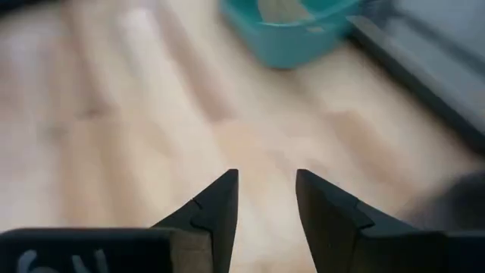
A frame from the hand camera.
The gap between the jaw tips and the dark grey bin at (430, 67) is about 329 mm.
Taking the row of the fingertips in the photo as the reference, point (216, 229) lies below it.
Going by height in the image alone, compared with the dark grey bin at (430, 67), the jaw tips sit lower.
